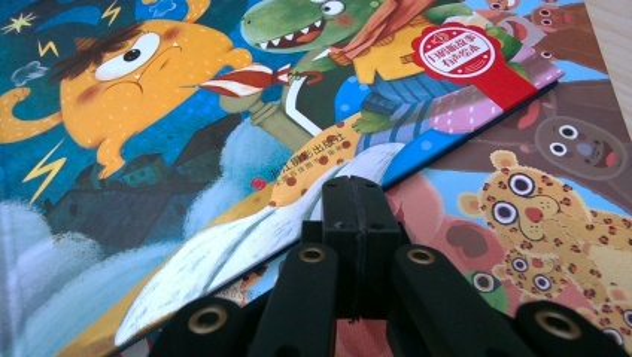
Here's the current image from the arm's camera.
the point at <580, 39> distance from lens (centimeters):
14.4
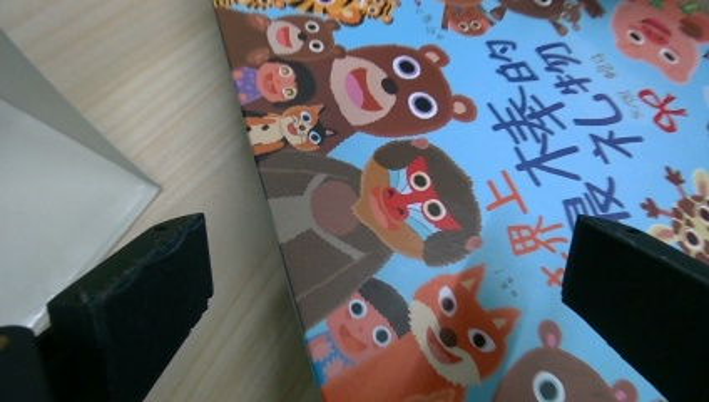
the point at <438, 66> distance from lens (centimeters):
14.5
